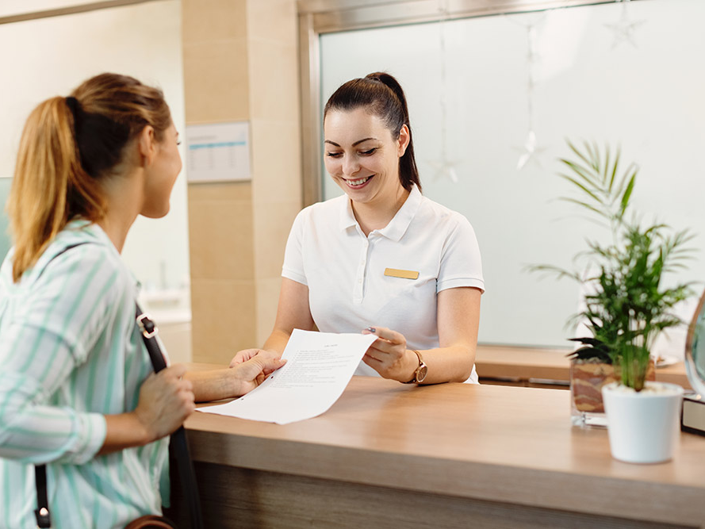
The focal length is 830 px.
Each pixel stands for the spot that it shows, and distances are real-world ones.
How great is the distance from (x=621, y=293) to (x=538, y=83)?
8.35 ft

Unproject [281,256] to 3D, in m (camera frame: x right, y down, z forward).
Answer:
(-0.35, -0.04, 4.09)

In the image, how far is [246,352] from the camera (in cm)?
201

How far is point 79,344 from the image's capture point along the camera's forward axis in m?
1.28

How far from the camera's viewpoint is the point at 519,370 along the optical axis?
11.4ft

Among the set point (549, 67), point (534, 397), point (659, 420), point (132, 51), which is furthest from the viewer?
point (132, 51)

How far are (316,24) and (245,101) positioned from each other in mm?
596

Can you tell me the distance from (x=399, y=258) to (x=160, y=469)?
95 centimetres

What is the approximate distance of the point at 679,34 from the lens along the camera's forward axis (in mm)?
3417

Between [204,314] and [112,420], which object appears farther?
[204,314]

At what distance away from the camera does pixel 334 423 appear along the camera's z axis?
5.18ft

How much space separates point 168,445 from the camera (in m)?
1.60

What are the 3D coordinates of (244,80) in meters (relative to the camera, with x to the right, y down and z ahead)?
(-0.51, -0.87, 3.91)

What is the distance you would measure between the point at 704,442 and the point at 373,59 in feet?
9.91

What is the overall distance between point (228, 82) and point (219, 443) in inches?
107

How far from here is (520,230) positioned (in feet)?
12.4

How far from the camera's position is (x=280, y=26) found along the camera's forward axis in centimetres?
409

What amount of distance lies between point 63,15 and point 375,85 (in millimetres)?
3295

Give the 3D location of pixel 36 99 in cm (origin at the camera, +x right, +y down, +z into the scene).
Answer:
(-217, -113, 566)

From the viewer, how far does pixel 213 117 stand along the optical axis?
4.02m

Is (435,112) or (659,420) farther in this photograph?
(435,112)

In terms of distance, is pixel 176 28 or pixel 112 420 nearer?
pixel 112 420

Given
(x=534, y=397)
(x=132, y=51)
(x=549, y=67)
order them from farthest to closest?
(x=132, y=51) > (x=549, y=67) > (x=534, y=397)
